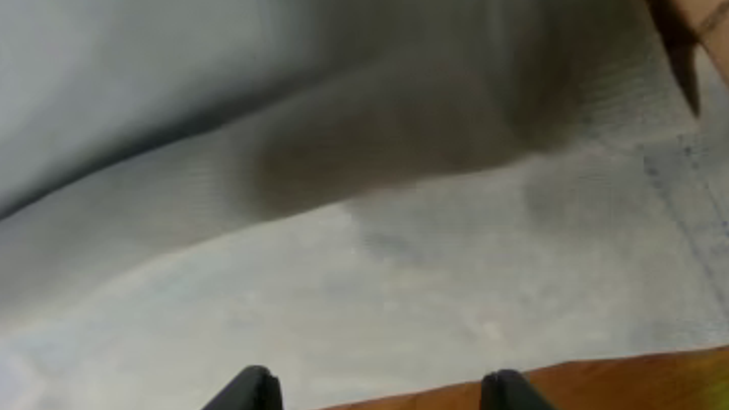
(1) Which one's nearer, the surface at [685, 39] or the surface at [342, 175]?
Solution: The surface at [685, 39].
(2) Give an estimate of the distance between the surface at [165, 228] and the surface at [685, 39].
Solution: 9.9 cm.
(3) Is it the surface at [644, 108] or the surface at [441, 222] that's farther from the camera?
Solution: The surface at [441, 222].
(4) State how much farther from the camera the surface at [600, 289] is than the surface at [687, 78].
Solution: 4.1 cm.
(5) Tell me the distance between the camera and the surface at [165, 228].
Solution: 13.2 cm.
